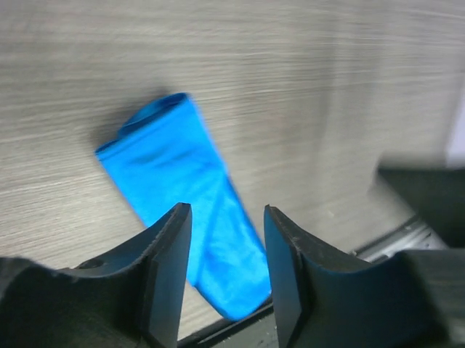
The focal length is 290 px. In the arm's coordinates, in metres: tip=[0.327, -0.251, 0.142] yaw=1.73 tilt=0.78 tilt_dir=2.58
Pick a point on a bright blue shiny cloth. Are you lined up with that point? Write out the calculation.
Bright blue shiny cloth: pixel (163, 162)
Spot straight below the gripper: (160, 165)
Error right in the picture ≈ 0.003 m
Error up in the picture ≈ 0.002 m
Picture right, in the arm's axes = (cos(yaw), sin(yaw)) = (cos(1.73), sin(1.73)) = (-0.159, 0.987)
Picture up, in the arm's axes = (-sin(yaw), cos(yaw)) = (-0.987, -0.159)
Move = error right · picture right + error up · picture up = 0.003 · (-0.159, 0.987) + 0.002 · (-0.987, -0.159) = (-0.002, 0.003) m
New position = tip + move = (0.327, -0.251) + (-0.002, 0.003) = (0.325, -0.248) m
Length of the move = √((-0.002)² + 0.003²) = 0.004 m
Lined up (within 0.02 m)? 0.004 < 0.02, so yes
